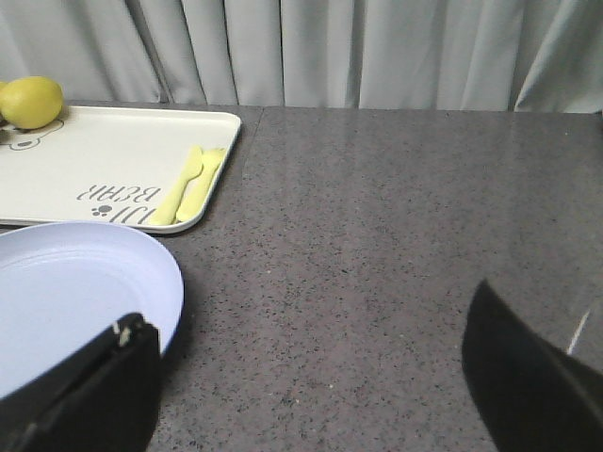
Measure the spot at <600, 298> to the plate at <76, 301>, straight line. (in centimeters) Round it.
43 centimeters
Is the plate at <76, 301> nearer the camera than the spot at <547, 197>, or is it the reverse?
The plate at <76, 301>
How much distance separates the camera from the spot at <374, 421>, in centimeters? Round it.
30 centimeters
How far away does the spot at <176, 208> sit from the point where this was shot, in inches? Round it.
19 inches
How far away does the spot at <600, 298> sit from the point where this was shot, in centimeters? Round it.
39 centimeters
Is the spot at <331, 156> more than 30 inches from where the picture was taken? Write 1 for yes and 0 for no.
0
